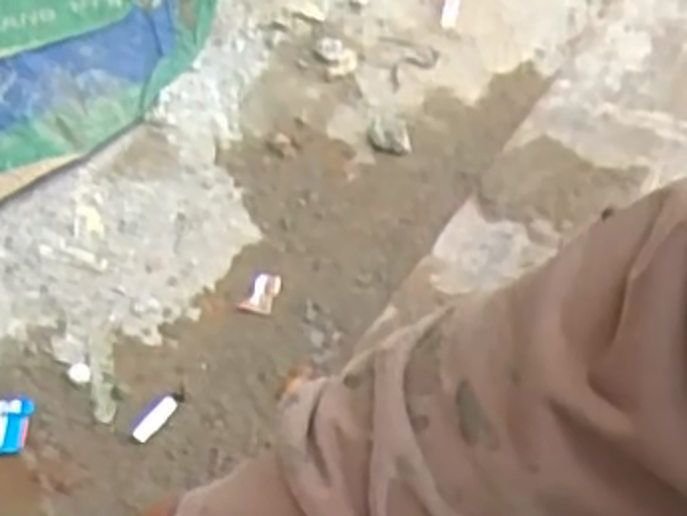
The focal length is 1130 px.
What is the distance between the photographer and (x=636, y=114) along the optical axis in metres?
0.804

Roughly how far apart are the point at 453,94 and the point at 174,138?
20.0 centimetres

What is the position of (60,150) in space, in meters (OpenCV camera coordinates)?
(-0.188, -0.072, 0.744)

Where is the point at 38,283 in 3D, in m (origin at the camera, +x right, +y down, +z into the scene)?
(-0.194, 0.017, 0.711)

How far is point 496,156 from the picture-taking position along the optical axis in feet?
2.539

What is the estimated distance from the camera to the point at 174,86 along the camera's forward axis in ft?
2.568

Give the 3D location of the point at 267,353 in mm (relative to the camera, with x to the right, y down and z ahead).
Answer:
(-47, 59, 696)

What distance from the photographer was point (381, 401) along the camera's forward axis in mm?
389

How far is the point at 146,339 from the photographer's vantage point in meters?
0.698

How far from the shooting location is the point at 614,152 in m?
0.784

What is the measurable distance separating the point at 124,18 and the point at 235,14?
0.081m

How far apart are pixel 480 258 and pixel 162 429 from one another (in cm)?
23.4

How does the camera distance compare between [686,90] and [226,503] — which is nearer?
[226,503]

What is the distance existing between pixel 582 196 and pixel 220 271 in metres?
0.247

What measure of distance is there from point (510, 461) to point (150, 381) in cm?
35.8

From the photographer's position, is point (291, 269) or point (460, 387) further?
point (291, 269)

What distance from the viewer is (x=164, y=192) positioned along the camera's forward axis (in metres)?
0.749

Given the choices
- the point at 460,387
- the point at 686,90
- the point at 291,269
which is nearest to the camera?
the point at 460,387

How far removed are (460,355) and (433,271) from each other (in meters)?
0.349

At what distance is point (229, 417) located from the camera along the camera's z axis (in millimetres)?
675

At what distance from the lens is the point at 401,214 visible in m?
0.755

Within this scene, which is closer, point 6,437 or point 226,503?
point 226,503

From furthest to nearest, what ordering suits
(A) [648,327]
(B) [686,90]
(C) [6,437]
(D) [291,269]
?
1. (B) [686,90]
2. (D) [291,269]
3. (C) [6,437]
4. (A) [648,327]
